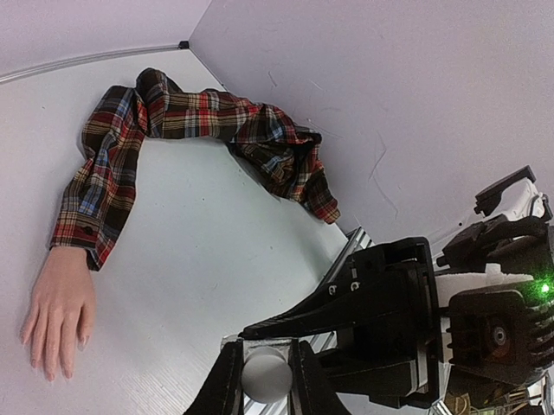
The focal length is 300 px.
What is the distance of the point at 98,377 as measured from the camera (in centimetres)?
29.5

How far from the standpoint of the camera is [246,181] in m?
0.64

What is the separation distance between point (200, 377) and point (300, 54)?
27.27 inches

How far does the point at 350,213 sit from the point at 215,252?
39.6cm

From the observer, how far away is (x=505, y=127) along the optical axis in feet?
1.50

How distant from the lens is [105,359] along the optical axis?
31.4cm

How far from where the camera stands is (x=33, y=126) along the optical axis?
0.39 meters

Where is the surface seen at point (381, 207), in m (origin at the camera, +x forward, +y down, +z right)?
(0.698, 0.015, 0.279)

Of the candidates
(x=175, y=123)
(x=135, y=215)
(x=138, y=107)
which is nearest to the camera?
(x=135, y=215)

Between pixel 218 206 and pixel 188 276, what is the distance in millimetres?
158

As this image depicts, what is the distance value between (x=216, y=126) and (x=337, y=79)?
0.974ft

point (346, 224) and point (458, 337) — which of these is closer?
point (458, 337)

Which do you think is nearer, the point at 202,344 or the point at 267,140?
the point at 202,344

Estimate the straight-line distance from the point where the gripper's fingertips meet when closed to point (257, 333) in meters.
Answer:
0.03

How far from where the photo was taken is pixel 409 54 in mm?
514

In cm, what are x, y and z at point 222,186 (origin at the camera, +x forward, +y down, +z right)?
(59.0, -3.2, -9.4)

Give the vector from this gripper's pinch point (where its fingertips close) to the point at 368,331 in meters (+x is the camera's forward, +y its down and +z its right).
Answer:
(0.061, 0.024, 0.058)

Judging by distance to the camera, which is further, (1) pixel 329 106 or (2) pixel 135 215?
(1) pixel 329 106

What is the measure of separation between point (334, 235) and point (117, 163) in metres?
0.52

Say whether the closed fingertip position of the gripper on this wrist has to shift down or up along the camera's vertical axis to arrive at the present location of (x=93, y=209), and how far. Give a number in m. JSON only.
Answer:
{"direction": "up", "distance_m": 0.041}

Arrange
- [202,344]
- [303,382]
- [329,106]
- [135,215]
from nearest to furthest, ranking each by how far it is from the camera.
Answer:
[303,382] → [202,344] → [135,215] → [329,106]

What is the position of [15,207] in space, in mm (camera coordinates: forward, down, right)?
(325, 9, -378)

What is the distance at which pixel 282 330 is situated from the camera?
123 mm

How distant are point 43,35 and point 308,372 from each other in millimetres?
698

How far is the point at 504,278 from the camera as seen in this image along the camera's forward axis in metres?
0.10

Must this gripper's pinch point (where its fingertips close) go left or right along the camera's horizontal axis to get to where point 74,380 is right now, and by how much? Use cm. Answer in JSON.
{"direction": "left", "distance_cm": 25.1}

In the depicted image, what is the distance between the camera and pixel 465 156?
0.53 metres
